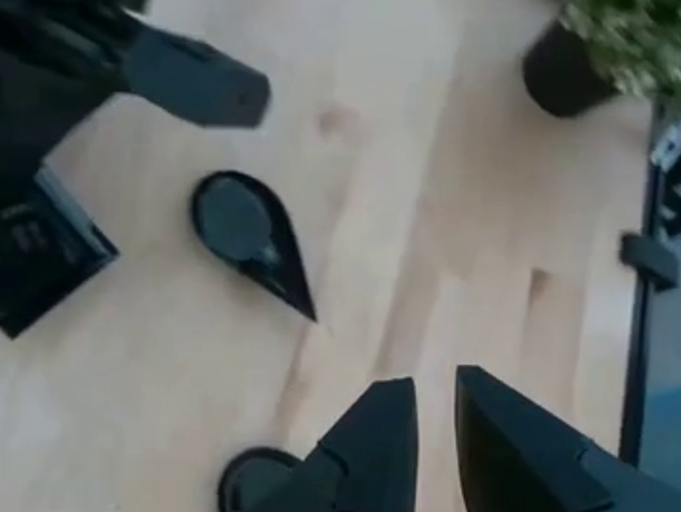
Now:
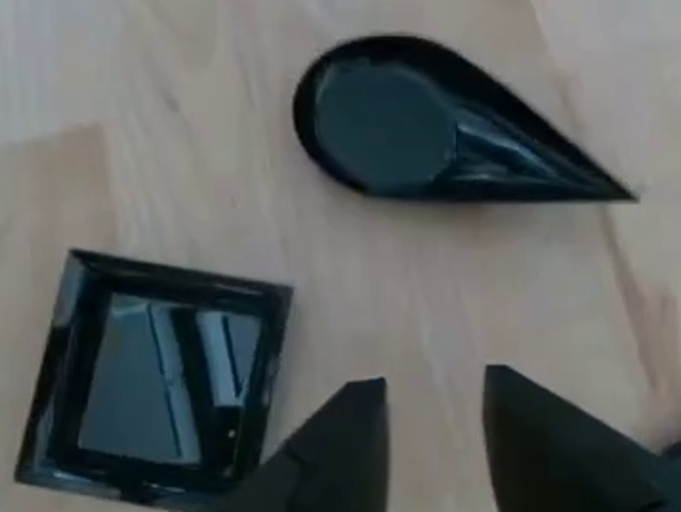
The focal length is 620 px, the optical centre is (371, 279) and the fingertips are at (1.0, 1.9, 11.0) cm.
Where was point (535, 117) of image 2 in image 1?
[301, 264]
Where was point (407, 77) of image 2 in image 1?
[257, 205]
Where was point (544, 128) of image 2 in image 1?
[301, 272]
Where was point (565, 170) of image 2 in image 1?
[299, 299]
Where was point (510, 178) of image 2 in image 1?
[273, 283]
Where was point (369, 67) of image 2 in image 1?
[243, 188]
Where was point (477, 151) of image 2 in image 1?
[267, 263]
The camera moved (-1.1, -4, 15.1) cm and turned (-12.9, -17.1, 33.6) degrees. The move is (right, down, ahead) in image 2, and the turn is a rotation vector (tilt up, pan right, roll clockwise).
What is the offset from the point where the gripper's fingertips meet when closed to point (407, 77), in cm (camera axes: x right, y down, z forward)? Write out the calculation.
Match in image 1: (257, 205)
Lens distortion: small
Corrected for the turn = (257, 205) rotated by (12.9, 17.1, -33.6) degrees = (369, 93)
Parallax in x = 369 - 407 = -38 px
Pixels from centre = 369 - 371 = -2 px
Depth = (focal length * move right - pixels from centre * move ahead) / parallax = (620 * (-1.1) - (-2) * 15.1) / (-38) = (-682 - (-30.2)) / (-38) = -651.8 / (-38) = 17.2 cm
Right of the camera = (x - centre x) * depth / focal length = (407 - 371) * 17.2 / 620 = 1.0 cm
Down from the camera = (y - centre y) * depth / focal length = (77 - 279) * 17.2 / 620 = -5.6 cm
From the fingertips = (right, down, depth) - fingertips = (1.0, -5.6, 17.2) - (1.0, 1.9, 11.0) = (0.0, -7.5, 6.2) cm
Between the fingers? no
